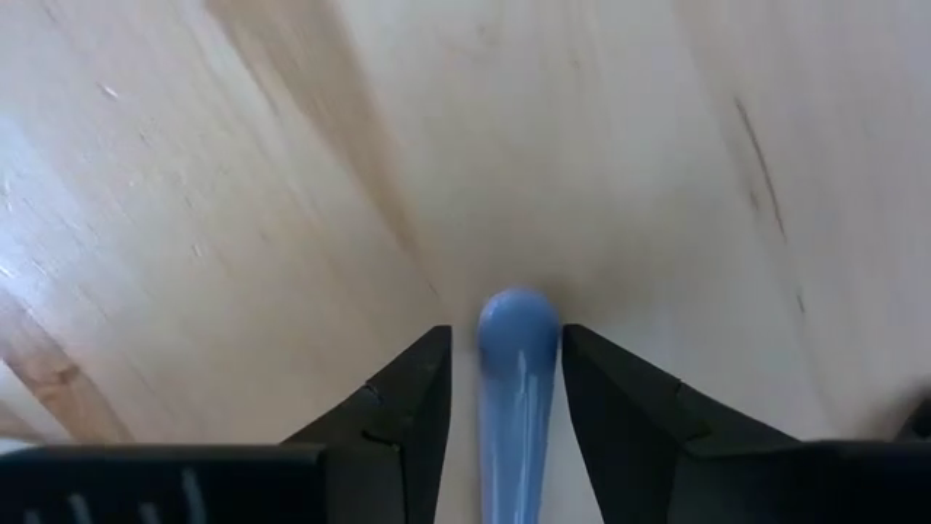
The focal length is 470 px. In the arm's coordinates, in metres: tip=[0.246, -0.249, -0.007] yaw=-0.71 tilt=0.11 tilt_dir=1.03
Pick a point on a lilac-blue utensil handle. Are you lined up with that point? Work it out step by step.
Lilac-blue utensil handle: pixel (518, 382)
Going straight down, the gripper lands at: (511, 346)
Gap right in the image ≈ 0.002 m
Gap up in the image ≈ -0.009 m
Image right, in the arm's axes = (cos(yaw), sin(yaw)) = (cos(-0.71), sin(-0.71)) = (0.758, -0.652)
Image up, in the arm's axes = (-sin(yaw), cos(yaw)) = (0.652, 0.758)
Move = gap right × image right + gap up × image up = 0.002 × (0.758, -0.652) + (-0.009) × (0.652, 0.758) = (-0.004, -0.008) m
Goal = tip + move = (0.246, -0.249) + (-0.004, -0.008) = (0.242, -0.257) m
Distance to move = √((-0.004)² + (-0.008)²) = 0.009 m
Lined up (within 0.02 m)? 0.009 < 0.02, so yes
